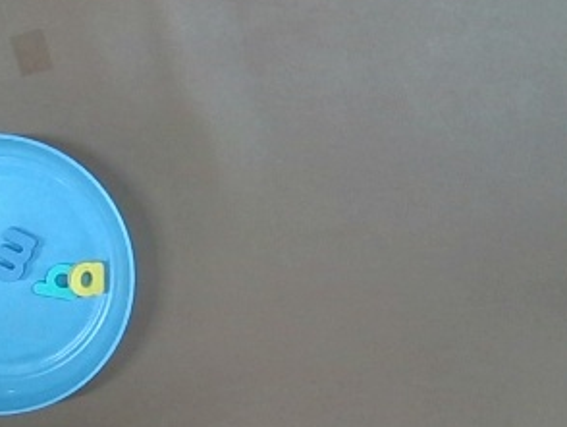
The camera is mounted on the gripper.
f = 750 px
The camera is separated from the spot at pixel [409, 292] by 56.0 cm.
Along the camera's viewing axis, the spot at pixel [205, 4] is 52.5 cm out.
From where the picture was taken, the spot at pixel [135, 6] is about 52.0 cm away.
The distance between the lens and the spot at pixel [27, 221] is 52.1 cm.
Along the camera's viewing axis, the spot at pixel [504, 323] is 56.9 cm out.
